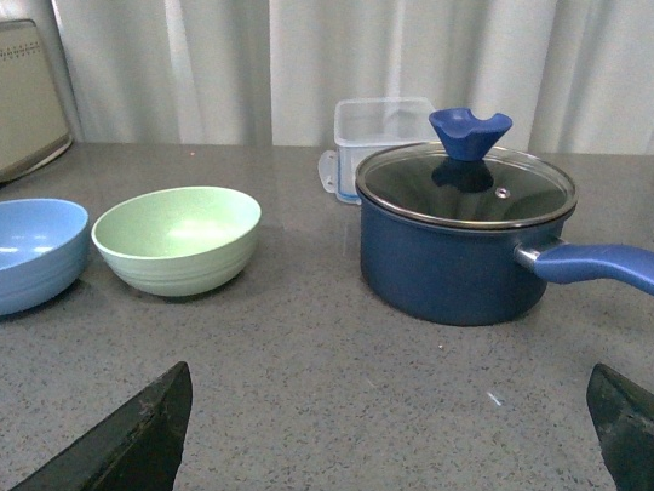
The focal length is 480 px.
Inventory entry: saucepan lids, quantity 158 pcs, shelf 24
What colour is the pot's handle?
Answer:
Blue.
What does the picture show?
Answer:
A lidded saucepan, two bowls and a clear plastic container sit on a speckled grey surface in front of a pale curtain, with dark gripper fingers at the lower edges.
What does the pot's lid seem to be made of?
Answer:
It seems to be made of glass with a metal rim.
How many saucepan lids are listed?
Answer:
158 pcs
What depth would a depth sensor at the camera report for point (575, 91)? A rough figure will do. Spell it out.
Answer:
seventy-two centimetres
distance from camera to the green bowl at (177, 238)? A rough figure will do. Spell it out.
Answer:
forty-six centimetres
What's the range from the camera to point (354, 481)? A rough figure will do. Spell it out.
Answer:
twenty-five centimetres
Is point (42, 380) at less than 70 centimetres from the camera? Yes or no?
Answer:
yes
